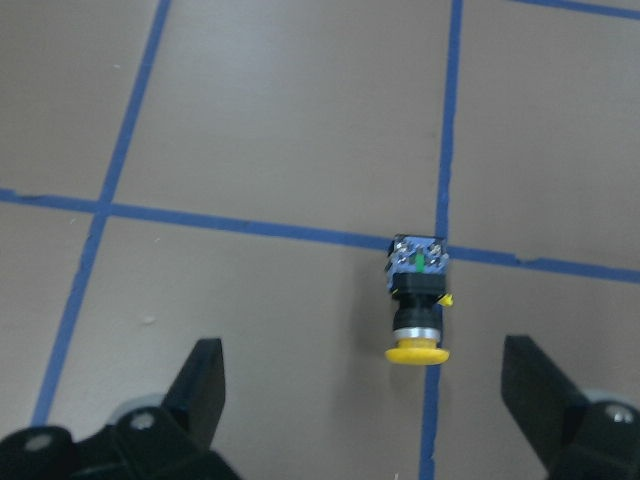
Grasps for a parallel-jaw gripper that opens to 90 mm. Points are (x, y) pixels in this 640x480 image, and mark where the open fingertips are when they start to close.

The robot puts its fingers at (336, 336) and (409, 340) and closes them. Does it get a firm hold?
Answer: No

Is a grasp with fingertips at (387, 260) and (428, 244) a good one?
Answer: No

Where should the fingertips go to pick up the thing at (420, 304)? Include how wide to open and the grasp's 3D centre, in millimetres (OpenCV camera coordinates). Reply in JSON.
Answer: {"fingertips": [[369, 298], [463, 307]], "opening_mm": 63, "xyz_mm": [58, 43, 310]}

